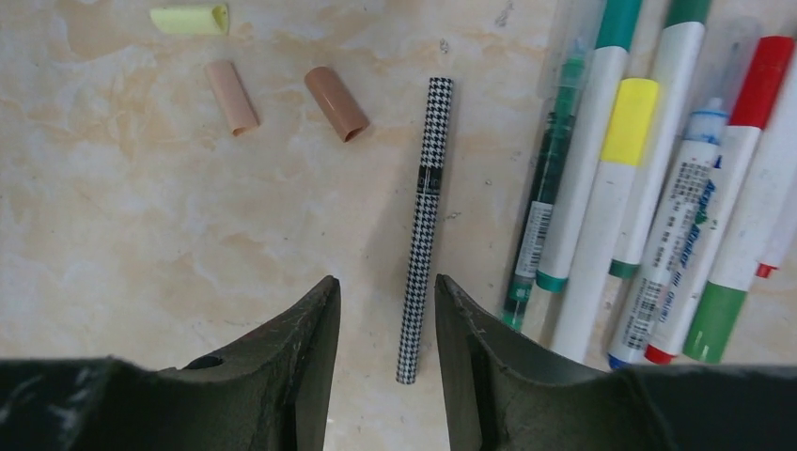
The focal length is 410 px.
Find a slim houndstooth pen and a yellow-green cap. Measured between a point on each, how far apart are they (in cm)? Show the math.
Slim houndstooth pen: at (425, 230), depth ~ 16.6 cm
Yellow-green cap: at (190, 19), depth ~ 17.4 cm
Difference in the image plane ~ 13.7 cm
Depth difference = 17.4 - 16.6 = 0.8 cm
Distance = sqrt(difference in the image plane**2 + depth difference**2) = sqrt(13.7**2 + 0.8**2) = 13.7 cm
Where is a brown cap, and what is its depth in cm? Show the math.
Position in the image: (335, 103)
Edge pixels: (313, 69), (358, 134)
Size in pixels = sqrt((358 - 313)**2 + (134 - 69)**2) = 79 px
True size ~ 3.2 cm
Distance from the camera = focal length * true size / size in pixels = 410 * 3.2 / 79 = 16.6 cm
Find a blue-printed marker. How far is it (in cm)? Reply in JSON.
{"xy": [672, 244], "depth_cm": 14.8}
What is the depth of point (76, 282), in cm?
21.1
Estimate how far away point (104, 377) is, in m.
0.033
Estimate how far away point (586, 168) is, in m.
0.150
